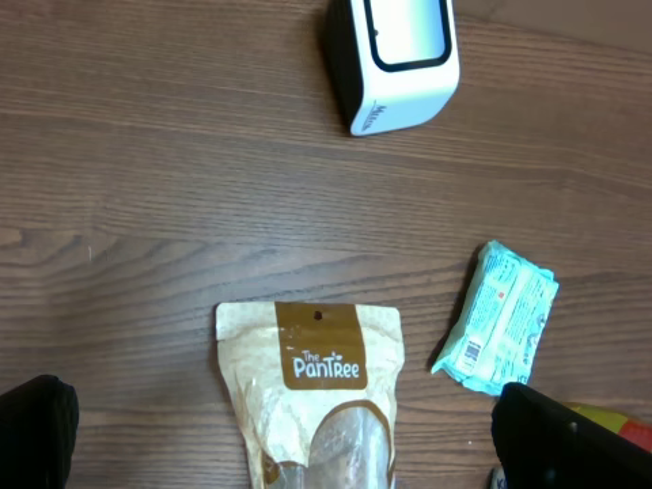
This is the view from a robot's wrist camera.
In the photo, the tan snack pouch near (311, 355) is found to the right of the gripper.
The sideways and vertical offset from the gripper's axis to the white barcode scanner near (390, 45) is three inches right and two inches up.
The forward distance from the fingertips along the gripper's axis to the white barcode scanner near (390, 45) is twelve inches.
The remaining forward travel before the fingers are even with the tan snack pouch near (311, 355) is seven inches.
